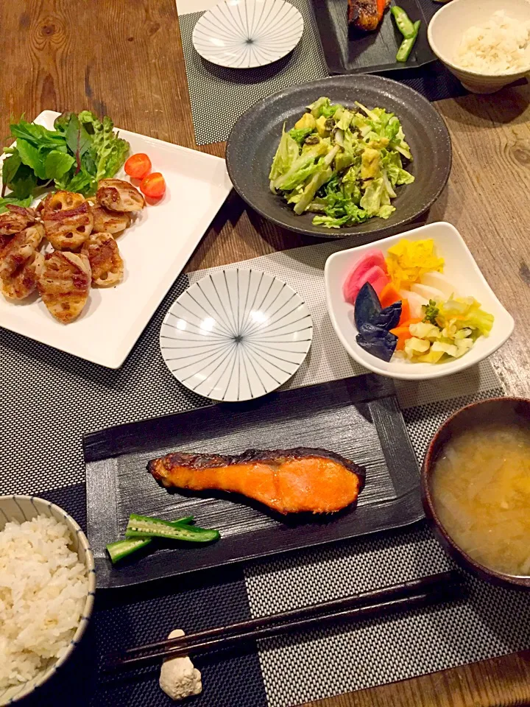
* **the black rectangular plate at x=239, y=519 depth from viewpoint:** 0.492 metres
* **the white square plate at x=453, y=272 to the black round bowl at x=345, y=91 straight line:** 0.224 metres
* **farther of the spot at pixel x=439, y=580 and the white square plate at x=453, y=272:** The white square plate at x=453, y=272
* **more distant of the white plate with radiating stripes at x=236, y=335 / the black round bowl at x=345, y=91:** The black round bowl
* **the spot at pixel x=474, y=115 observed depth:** 0.697 metres
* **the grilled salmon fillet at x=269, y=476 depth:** 0.496 metres
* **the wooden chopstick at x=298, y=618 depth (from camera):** 0.462 metres
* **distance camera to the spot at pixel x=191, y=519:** 0.492 metres
